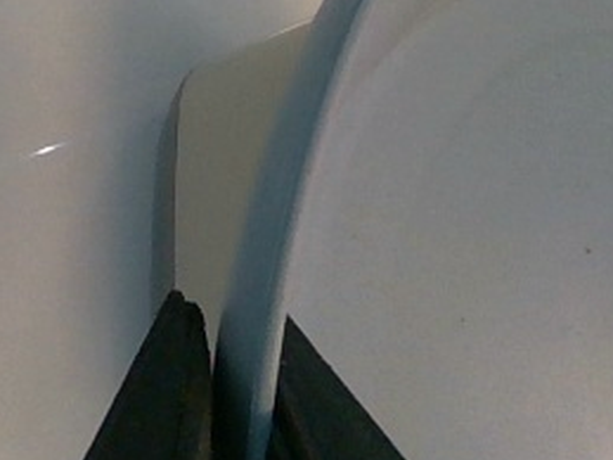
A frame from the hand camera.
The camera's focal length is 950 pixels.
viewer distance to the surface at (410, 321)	13 cm
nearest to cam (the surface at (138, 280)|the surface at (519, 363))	The surface at (519, 363)
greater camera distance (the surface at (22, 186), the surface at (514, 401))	The surface at (22, 186)
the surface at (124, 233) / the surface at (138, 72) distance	9 cm
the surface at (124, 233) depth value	48 cm
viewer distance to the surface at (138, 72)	51 cm
